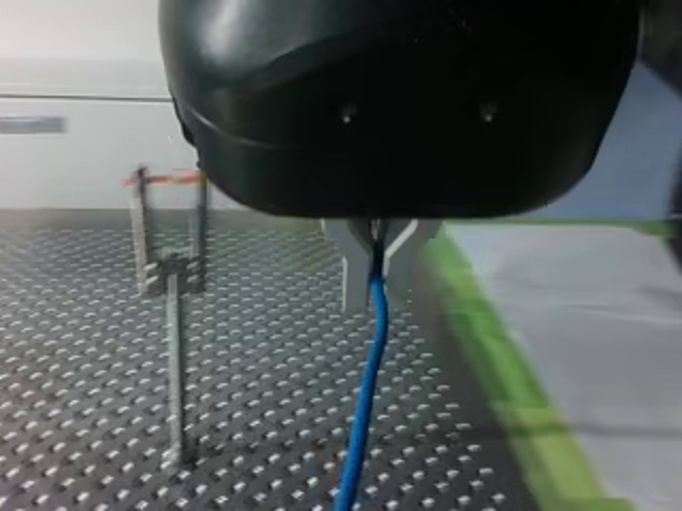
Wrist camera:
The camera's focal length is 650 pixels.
viewer distance to the point at [416, 301] - 21.9 in.
greater camera distance (the point at [659, 107], the point at [24, 363]) - The point at [659, 107].
larger camera distance the clipped post near [169, 273] or the point at [37, 307] - The point at [37, 307].
range offset the point at [173, 241] behind the point at [258, 356] - 6.8 in.
the point at [346, 388] camera distance - 17.0 in.
straight-line distance the clipped post near [169, 273] to the point at [173, 241] - 13.0 in.
